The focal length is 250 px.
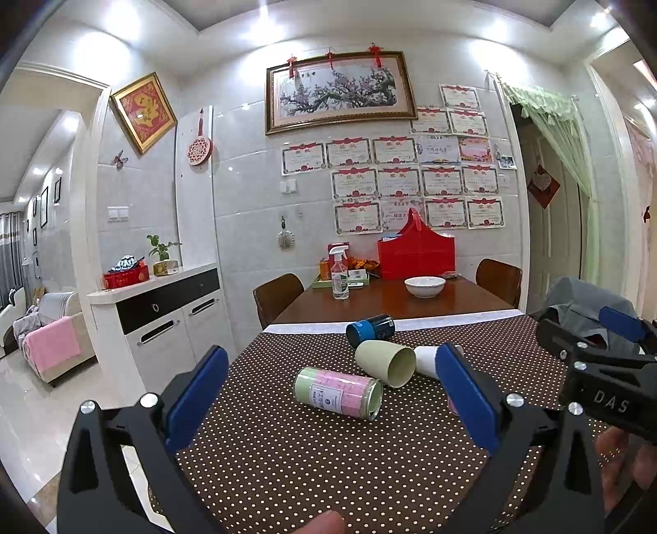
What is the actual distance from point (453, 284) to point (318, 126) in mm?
1240

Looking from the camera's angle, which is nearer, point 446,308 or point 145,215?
point 446,308

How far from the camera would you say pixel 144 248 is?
131.6 cm

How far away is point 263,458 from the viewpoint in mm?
281

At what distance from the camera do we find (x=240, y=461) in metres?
0.268

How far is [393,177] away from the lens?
142.4cm

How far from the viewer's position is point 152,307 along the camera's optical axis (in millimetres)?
1029

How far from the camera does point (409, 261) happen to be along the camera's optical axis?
1.304 metres

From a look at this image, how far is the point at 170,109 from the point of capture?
1377 millimetres

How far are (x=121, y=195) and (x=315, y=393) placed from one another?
62.59 inches

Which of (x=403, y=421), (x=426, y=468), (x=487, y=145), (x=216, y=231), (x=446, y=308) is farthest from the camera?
(x=216, y=231)

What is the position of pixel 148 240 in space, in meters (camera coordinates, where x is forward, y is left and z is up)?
(1.328, 1.189, 0.227)

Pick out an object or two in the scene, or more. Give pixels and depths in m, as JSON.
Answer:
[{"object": "blue cup", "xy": [370, 330], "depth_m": 0.588}, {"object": "green-and-pink tumbler", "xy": [338, 392], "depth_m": 0.354}, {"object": "white cup", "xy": [427, 360], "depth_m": 0.429}, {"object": "pale green cup", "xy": [385, 364], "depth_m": 0.413}]

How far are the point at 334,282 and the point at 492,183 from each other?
49.14 inches

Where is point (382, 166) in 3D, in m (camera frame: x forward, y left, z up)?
(1.420, -0.320, 0.666)

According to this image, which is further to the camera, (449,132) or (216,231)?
(216,231)

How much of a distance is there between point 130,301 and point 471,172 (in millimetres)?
2036

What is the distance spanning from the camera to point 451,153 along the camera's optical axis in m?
1.334
